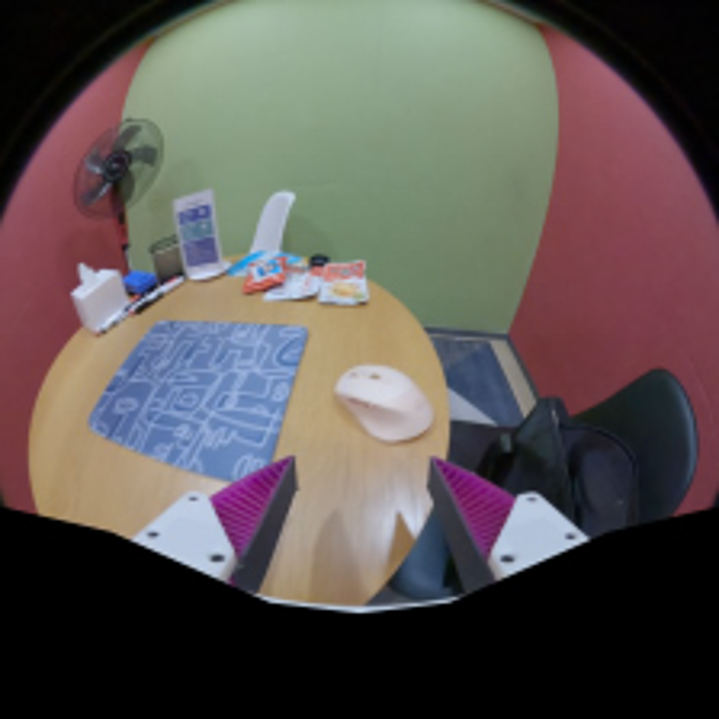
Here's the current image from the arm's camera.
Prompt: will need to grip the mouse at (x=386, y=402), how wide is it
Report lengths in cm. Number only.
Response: 9.8

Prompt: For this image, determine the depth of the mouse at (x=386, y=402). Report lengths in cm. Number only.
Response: 27.5

